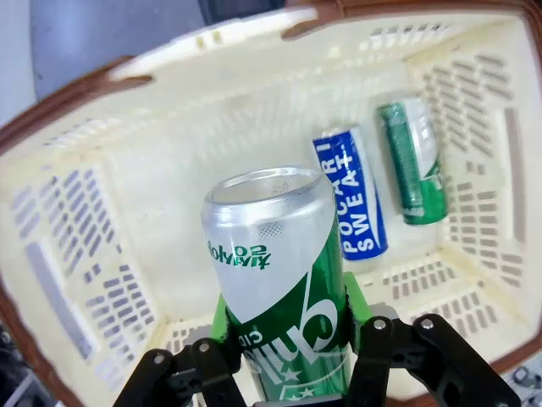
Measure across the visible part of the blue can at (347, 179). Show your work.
Real size ≈ 13.6 cm
Edges: (334, 130), (369, 258)
Size in the image = √((369 - 334)² + (258 - 130)²) = 133 px
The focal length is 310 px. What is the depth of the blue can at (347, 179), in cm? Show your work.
Depth = focal length × real size / size in the image = 310 × 13.6 / 133 = 31.7 cm
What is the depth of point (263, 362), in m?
0.12
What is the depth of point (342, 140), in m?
0.28
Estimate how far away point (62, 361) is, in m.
0.18
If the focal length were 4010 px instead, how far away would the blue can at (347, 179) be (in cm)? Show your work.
Depth = focal length × real size / size in the image = 4010 × 13.6 / 133 = 410.0 cm
